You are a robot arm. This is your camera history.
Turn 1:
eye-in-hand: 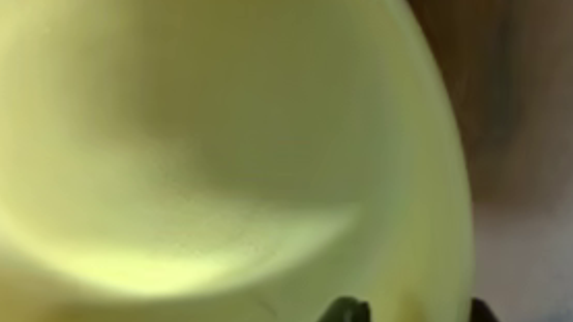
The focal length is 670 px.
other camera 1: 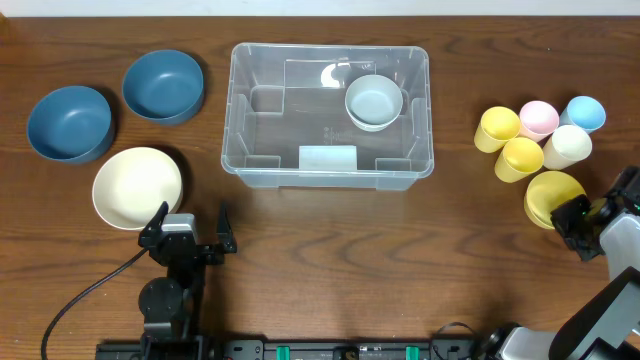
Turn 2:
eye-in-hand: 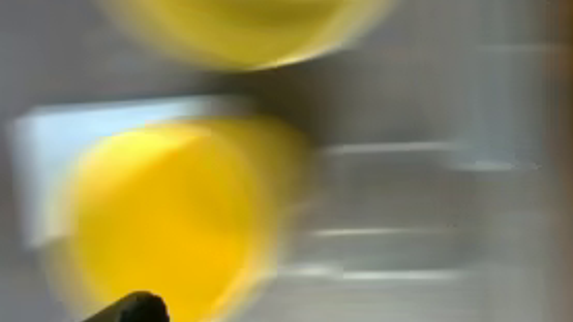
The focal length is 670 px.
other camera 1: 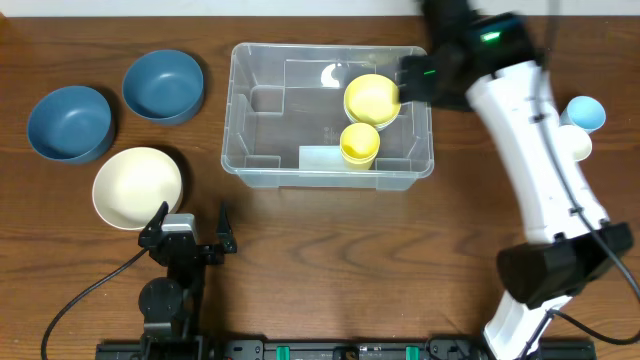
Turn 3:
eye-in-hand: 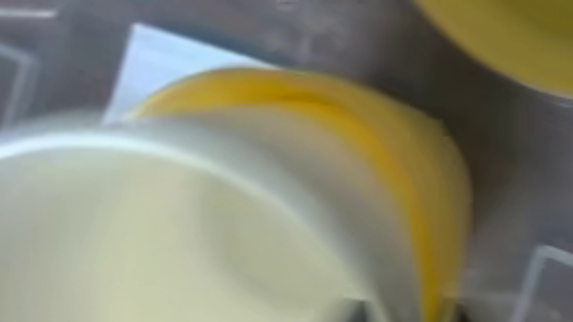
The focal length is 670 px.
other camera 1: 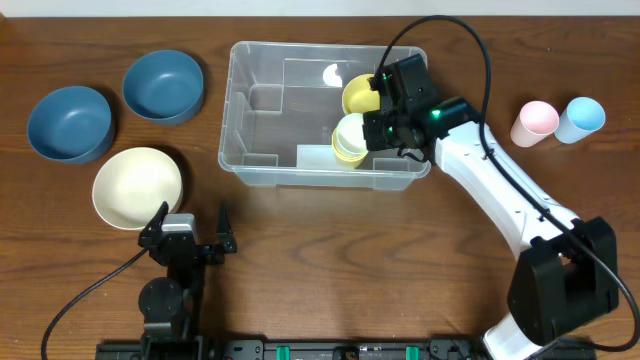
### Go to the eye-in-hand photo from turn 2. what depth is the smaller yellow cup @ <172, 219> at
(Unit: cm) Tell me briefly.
Depth: 27.0 centimetres.

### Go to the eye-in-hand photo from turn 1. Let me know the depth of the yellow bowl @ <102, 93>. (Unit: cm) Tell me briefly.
I'd estimate 12.5 centimetres.

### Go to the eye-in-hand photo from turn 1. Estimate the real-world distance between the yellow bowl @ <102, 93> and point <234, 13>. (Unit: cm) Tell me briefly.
Approximately 2.9 centimetres.

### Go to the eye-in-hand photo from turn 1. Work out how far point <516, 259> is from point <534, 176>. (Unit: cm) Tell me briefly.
About 1.6 centimetres, straight-line.

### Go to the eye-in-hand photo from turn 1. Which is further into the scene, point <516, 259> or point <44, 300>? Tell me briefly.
Point <44, 300>, it's more distant.

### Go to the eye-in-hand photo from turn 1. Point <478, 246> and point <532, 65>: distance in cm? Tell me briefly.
~3.5 centimetres

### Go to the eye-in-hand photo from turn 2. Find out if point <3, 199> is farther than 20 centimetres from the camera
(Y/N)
Y

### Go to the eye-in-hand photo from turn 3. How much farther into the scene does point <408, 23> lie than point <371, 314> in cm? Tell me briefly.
13.0 centimetres.

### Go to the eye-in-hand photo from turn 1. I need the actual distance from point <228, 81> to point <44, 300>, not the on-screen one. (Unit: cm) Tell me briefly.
Estimated: 5.8 centimetres.

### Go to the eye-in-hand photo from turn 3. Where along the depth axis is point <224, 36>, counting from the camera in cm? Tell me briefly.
Roughly 24.9 centimetres.

